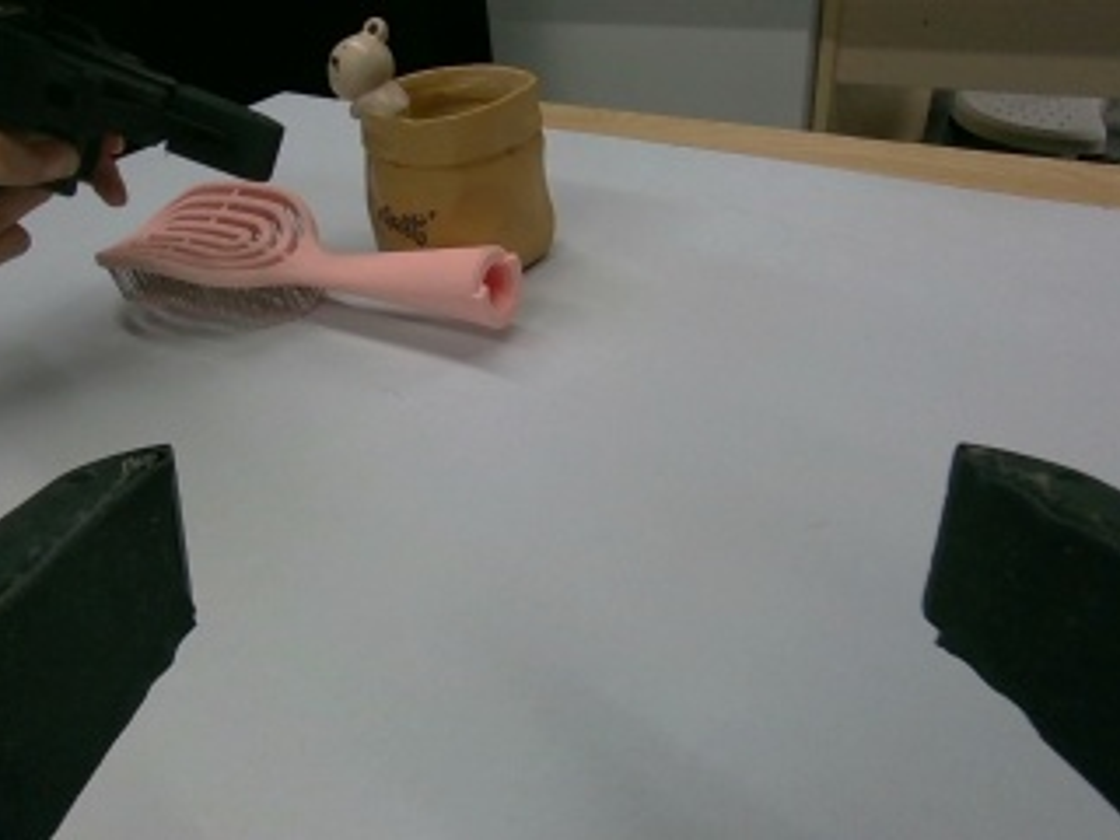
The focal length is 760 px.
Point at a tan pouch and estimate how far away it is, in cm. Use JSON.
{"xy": [456, 180], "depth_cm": 29.8}
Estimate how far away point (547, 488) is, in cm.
23.1
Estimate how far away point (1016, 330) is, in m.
0.253
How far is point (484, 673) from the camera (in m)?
0.184
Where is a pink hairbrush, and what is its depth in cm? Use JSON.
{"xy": [225, 260], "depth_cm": 33.6}
